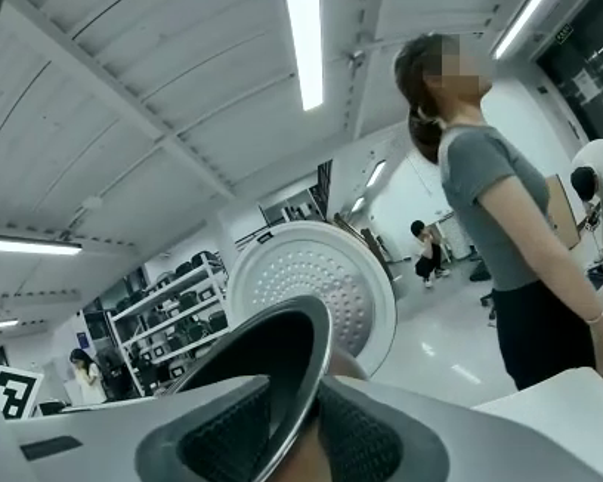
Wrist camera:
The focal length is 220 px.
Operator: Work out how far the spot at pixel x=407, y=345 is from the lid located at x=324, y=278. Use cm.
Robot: 230.6 centimeters or so.
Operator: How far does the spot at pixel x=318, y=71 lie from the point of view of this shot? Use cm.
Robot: That's 150.3 centimeters.
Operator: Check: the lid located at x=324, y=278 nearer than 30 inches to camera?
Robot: yep
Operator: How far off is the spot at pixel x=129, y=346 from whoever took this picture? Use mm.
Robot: The spot at pixel x=129, y=346 sits about 2700 millimeters away.
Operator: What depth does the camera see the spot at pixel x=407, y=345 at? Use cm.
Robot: 207.4 centimeters from the camera.
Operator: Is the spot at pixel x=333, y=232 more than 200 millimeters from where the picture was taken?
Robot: yep
